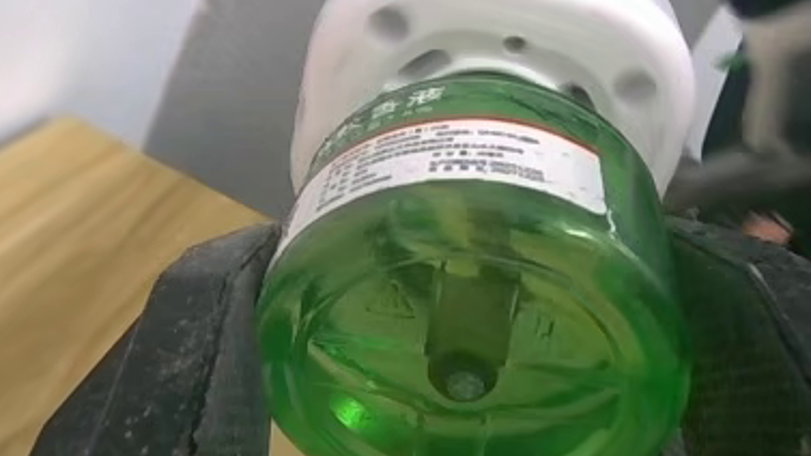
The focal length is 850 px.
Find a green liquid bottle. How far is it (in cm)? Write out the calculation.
Location: (472, 336)
Opposite edges: (258, 330), (669, 267)
Span in pixels = √((669 − 258)² + (330 − 267)²) = 416 px
Actual span ≈ 4.2 cm
Depth = focal length × actual span ÷ span in pixels = 850 × 4.2 ÷ 416 = 8.6 cm
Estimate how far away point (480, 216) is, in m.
0.079
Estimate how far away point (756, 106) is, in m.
0.140
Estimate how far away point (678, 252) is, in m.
0.090
